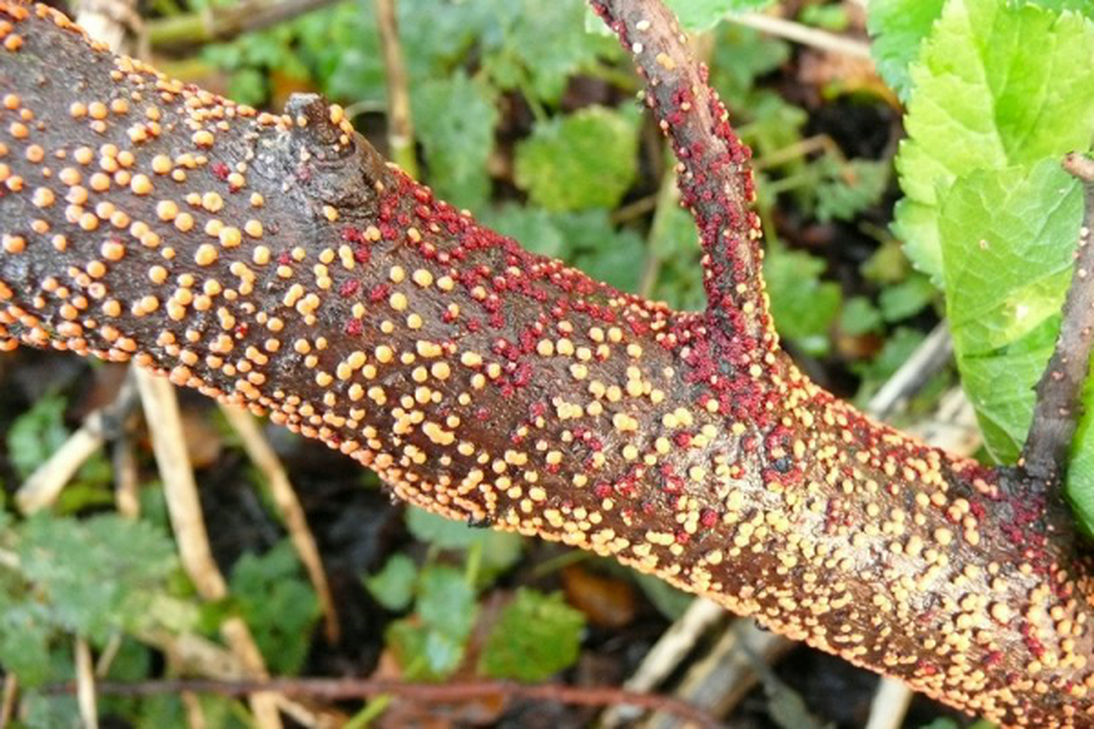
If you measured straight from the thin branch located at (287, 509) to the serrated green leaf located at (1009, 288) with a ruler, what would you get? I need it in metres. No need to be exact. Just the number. 0.10
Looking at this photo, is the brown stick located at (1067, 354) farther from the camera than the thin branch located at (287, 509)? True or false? False
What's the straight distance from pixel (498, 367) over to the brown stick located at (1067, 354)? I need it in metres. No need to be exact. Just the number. 0.05
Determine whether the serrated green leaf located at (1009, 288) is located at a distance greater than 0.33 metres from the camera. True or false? False
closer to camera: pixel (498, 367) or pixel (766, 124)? pixel (498, 367)
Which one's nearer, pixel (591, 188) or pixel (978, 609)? pixel (978, 609)
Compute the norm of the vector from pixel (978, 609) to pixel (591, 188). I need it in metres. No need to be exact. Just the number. 0.09
